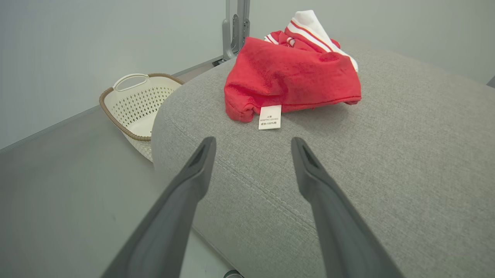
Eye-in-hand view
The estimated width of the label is 2.4 cm.
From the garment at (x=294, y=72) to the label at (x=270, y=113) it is 5.3 cm.
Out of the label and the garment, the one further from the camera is the label.
